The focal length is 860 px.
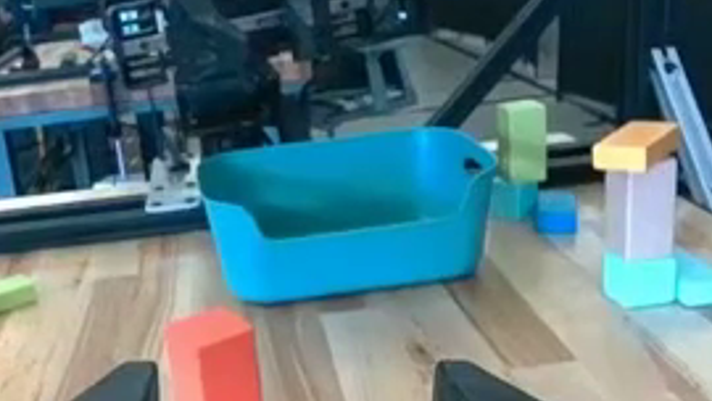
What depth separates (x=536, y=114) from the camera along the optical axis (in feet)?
2.311

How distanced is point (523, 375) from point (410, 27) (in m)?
1.560

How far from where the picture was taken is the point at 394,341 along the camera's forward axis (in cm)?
52.7

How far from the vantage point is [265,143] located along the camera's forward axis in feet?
2.437

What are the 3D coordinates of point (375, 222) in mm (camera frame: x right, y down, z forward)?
(14, 19, 713)

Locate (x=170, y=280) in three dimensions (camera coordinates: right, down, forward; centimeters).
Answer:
(-14.4, 6.2, 64.4)

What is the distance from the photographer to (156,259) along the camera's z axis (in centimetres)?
69.0

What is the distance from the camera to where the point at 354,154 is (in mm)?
700

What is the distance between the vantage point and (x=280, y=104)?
726 mm

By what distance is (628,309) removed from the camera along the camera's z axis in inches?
21.77

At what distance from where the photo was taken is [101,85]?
1.732m

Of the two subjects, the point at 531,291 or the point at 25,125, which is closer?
the point at 531,291

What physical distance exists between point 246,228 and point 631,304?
0.803 feet

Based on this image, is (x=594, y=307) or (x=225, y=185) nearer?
(x=594, y=307)

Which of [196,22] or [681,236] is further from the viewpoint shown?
[681,236]

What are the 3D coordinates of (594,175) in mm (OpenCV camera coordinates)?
(207, -21, 799)

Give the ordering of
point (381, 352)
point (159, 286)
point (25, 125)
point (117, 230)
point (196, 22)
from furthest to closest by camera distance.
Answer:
point (25, 125), point (117, 230), point (159, 286), point (196, 22), point (381, 352)

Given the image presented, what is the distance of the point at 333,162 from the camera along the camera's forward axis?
27.44 inches

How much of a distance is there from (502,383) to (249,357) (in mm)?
267

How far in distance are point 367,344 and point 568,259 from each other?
0.185 metres

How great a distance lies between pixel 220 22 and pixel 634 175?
273 millimetres

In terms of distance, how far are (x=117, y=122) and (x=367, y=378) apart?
1377mm

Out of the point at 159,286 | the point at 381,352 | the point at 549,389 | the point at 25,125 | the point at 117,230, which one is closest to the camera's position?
the point at 549,389
